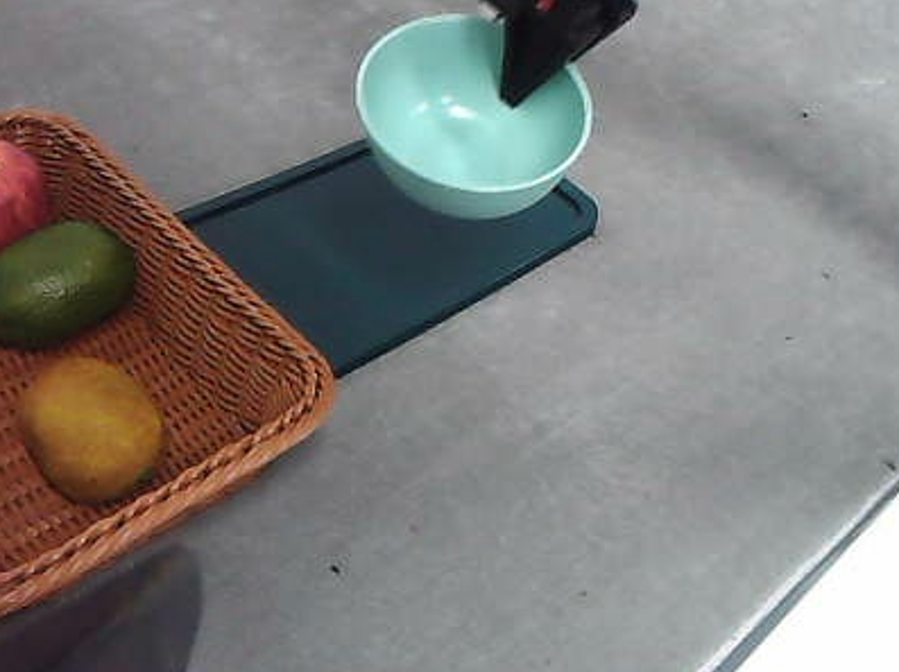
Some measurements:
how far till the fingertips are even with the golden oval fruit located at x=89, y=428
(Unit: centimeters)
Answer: 31.6 centimeters
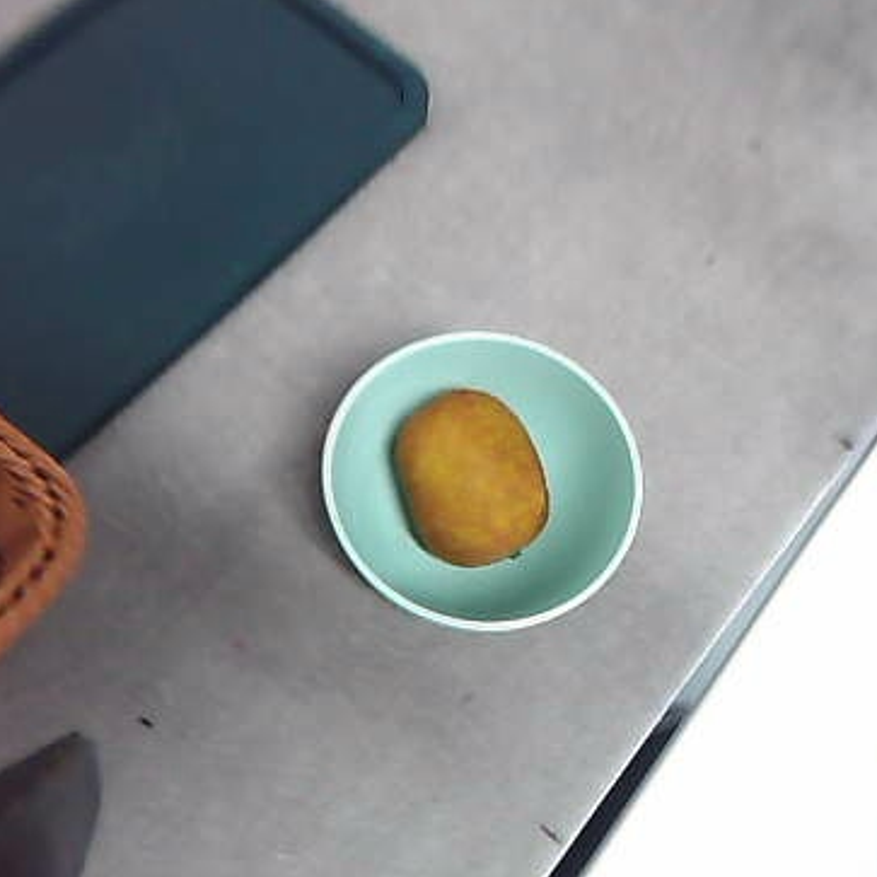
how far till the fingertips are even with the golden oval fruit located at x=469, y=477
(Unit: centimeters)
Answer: 29.8 centimeters
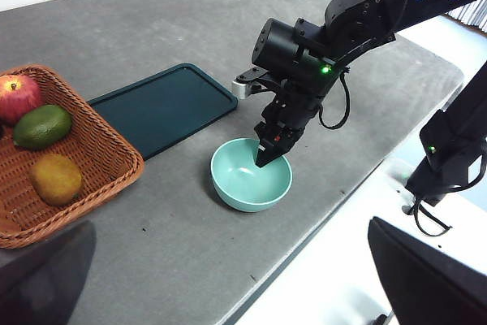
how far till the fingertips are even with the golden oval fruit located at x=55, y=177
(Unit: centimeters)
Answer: 31.8 centimeters
